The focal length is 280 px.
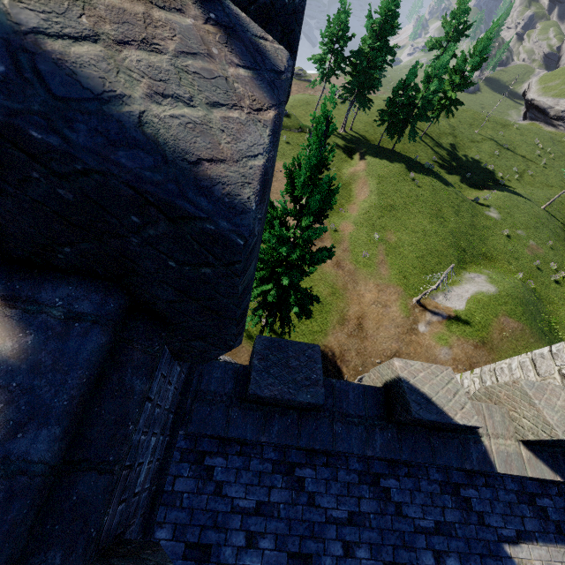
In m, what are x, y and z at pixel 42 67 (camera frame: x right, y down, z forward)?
(-0.61, -0.55, 0.72)

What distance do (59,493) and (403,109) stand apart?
124ft

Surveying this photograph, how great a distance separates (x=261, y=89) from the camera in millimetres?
1259

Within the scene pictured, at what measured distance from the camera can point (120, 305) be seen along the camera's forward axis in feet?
4.08

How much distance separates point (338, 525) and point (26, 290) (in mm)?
7731

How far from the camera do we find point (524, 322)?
2098 cm

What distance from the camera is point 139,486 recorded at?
199cm

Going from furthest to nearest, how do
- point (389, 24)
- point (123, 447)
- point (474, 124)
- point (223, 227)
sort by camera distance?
point (474, 124), point (389, 24), point (123, 447), point (223, 227)

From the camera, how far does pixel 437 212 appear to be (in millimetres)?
28625

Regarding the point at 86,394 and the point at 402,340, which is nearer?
the point at 86,394

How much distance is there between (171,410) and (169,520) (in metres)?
5.04

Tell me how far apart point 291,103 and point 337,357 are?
127 feet

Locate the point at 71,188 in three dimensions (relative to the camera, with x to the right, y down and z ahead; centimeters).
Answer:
(-59, -26, 79)

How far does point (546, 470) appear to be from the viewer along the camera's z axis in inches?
235

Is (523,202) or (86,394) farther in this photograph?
(523,202)

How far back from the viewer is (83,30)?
2.75 ft

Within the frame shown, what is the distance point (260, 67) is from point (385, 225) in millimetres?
27930

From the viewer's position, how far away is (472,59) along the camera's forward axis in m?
30.2

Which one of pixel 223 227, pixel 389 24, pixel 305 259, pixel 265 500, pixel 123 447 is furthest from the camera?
pixel 389 24

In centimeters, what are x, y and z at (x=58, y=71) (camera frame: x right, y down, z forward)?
(-59, -55, 74)

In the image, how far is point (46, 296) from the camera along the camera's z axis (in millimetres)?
1160

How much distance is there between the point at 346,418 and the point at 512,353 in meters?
20.2

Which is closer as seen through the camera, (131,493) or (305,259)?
(131,493)
